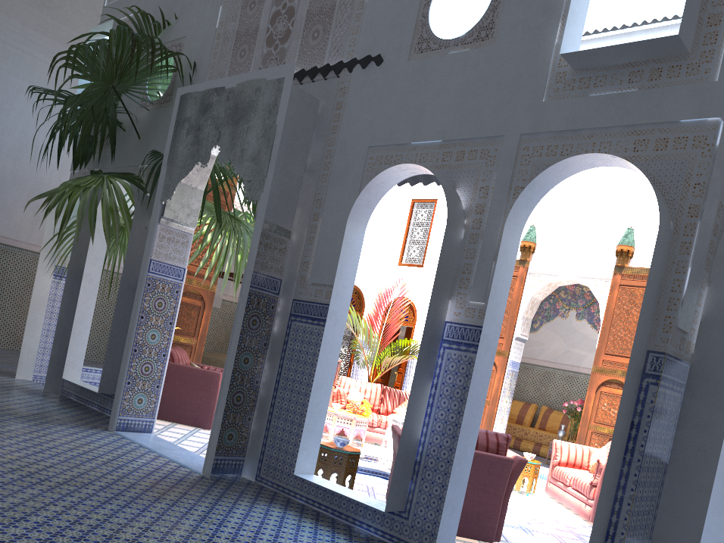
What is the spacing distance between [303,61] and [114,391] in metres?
2.78

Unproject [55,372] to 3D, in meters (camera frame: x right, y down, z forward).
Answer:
(-2.65, 0.87, 5.70)

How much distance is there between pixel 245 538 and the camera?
2671mm

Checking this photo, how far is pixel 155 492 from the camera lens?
3.11m

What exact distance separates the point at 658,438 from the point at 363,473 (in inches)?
130

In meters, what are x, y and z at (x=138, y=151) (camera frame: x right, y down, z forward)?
(-1.80, -0.95, 5.61)

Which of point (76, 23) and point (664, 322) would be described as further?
point (76, 23)

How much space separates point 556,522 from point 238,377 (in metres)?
2.82

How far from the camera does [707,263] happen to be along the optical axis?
2665 mm

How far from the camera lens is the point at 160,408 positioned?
585 centimetres

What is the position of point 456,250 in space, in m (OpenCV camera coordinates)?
(0.45, -0.10, 3.18)

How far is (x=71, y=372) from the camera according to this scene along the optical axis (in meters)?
5.48

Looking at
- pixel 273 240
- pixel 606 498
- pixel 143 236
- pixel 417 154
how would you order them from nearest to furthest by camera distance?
pixel 606 498 < pixel 417 154 < pixel 273 240 < pixel 143 236

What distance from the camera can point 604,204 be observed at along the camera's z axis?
777 cm

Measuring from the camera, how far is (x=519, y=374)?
10.5 m

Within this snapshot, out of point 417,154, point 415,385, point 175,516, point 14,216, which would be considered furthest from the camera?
point 14,216

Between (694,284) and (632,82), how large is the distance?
87 cm

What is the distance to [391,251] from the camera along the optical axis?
9.82 m

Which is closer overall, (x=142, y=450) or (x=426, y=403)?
(x=426, y=403)

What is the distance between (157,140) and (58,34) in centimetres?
474

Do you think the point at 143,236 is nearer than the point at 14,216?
Yes

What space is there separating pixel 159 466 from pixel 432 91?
8.30ft

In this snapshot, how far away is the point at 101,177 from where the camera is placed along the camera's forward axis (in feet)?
17.8
